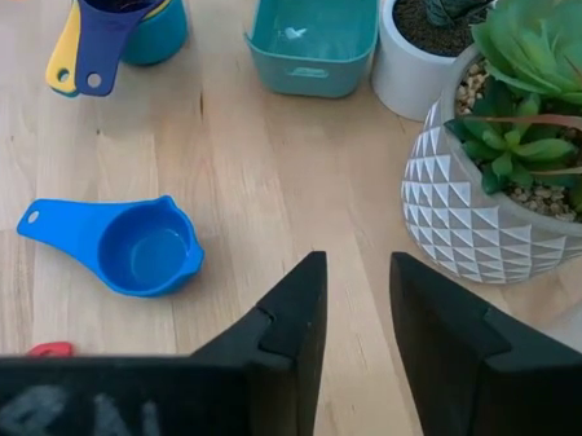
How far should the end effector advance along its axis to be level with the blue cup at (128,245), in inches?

~6.7 inches

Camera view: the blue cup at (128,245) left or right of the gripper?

left

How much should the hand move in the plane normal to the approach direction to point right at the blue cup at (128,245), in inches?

6.0 inches left, then 3.0 inches down

